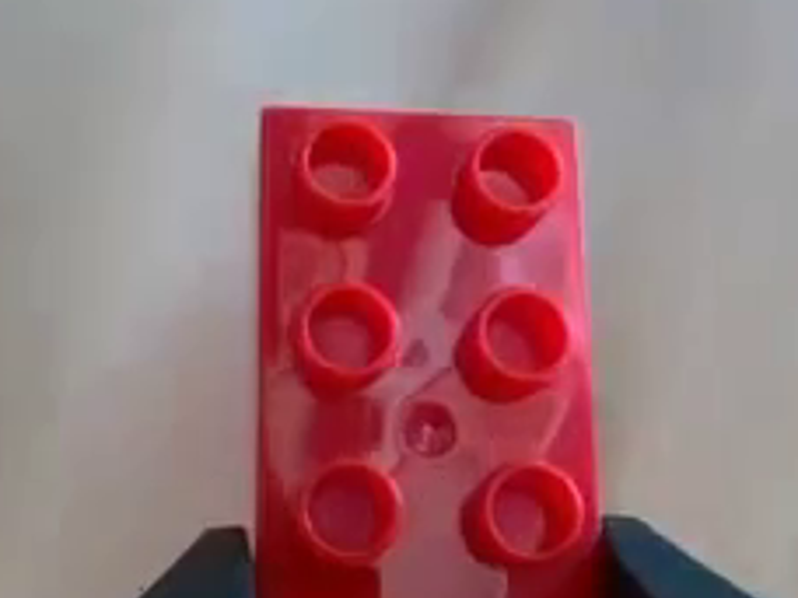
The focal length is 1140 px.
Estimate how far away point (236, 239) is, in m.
0.156
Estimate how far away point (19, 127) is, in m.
0.152
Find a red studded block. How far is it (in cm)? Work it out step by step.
Location: (428, 375)
Edge pixels: (260, 451), (593, 451)
Apparent span = 593 - 260 = 333 px
Actual span ≈ 3.0 cm
Distance from the camera = focal length * actual span / apparent span = 1140 * 3.0 / 333 = 10.3 cm
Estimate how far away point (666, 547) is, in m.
0.098
